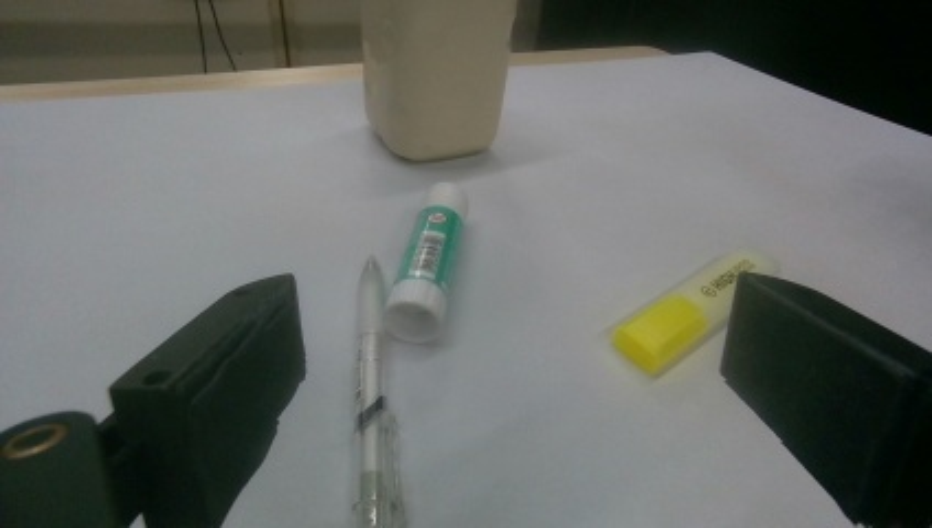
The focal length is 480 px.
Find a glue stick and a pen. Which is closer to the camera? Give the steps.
Glue stick: pixel (416, 306), depth ≈ 19.6 cm
Pen: pixel (374, 478), depth ≈ 16.3 cm
Comparison: 16.3 < 19.6
Answer: pen
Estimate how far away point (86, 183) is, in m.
0.27
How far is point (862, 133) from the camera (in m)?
0.47
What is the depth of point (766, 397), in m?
0.08
